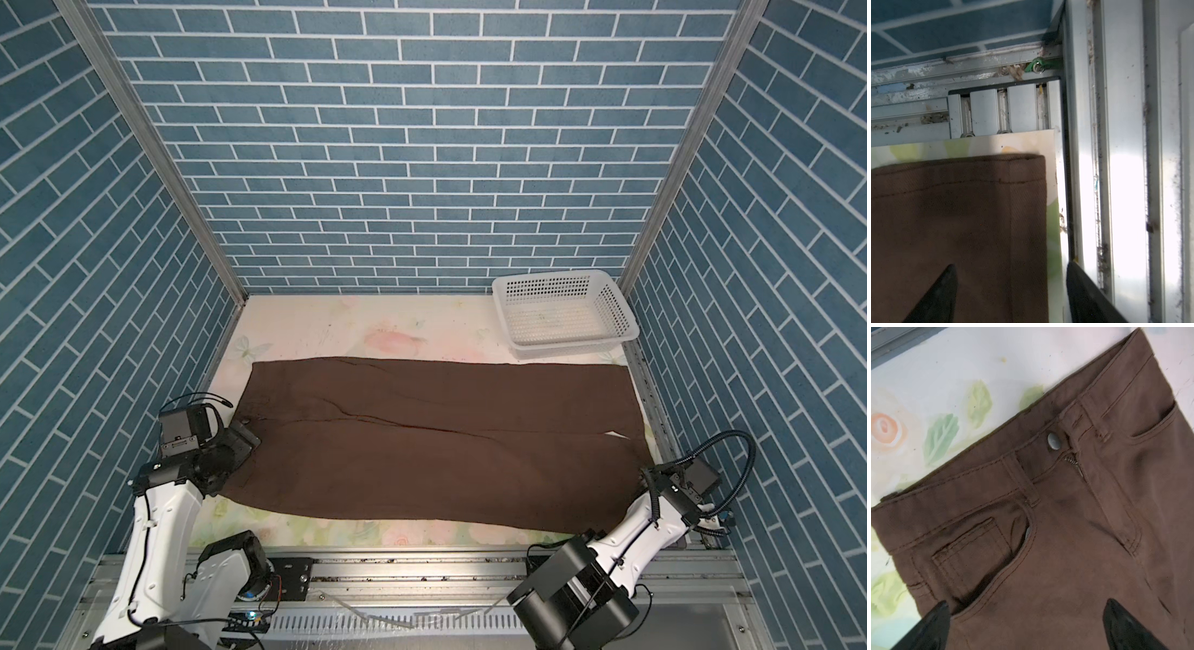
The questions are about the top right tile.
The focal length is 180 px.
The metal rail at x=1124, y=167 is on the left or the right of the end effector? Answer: right
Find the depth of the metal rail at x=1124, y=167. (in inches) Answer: 4.5
